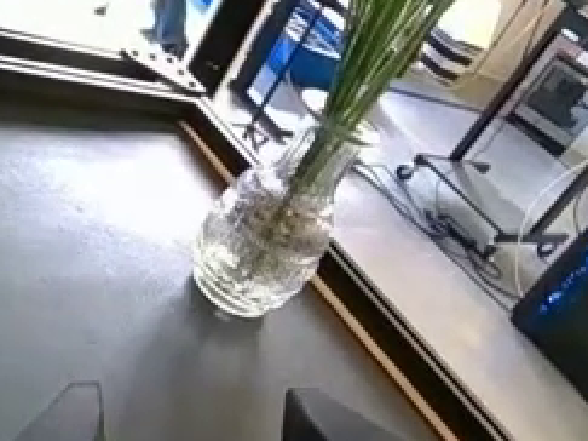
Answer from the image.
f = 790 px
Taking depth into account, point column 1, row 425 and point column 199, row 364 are 5.3 inches apart.
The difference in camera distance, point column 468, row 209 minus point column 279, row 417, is 127.0 inches.
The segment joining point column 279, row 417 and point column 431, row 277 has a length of 105.4 inches.
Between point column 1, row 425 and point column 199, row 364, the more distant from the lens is point column 199, row 364.
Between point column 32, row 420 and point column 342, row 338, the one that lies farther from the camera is point column 342, row 338.
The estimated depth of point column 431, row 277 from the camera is 120.3 inches.
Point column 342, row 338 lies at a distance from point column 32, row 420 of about 10.1 inches.
